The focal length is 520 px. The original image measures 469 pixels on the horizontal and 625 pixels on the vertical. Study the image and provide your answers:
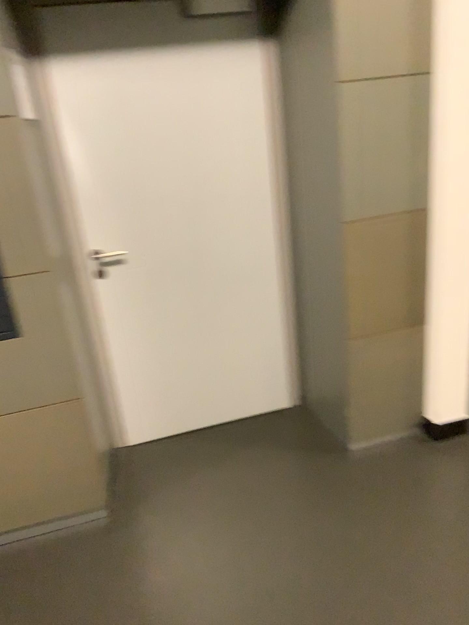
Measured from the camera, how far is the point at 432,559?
73.0 inches

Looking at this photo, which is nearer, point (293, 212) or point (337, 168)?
point (337, 168)

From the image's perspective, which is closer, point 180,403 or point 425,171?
point 425,171

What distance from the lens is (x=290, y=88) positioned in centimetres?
225

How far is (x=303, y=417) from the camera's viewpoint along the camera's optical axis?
2.71 meters

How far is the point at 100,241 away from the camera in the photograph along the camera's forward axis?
7.56 ft

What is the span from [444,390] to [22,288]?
1750mm

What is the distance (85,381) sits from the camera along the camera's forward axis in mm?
2080

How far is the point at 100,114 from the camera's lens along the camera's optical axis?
2148 mm

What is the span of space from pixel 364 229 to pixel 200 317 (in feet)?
2.97

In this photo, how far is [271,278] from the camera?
101 inches

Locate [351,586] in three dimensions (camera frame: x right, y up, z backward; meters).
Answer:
(0.39, -0.93, -1.71)

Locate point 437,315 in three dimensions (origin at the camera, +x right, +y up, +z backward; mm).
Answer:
(833, -38, -2119)

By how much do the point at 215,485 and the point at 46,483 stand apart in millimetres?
702

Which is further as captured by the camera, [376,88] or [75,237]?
[75,237]

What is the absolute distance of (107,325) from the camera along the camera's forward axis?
8.03 feet

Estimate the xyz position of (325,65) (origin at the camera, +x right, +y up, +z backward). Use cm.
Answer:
(37, 97, -209)

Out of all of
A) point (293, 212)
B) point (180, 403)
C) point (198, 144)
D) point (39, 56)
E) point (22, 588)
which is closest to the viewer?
point (22, 588)

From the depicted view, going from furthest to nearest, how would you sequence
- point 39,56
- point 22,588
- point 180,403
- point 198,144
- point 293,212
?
1. point 180,403
2. point 293,212
3. point 198,144
4. point 39,56
5. point 22,588

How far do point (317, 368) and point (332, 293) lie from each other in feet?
1.57

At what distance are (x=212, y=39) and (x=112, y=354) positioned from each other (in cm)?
147

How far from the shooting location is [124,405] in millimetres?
2604

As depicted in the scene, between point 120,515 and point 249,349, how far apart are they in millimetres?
1000
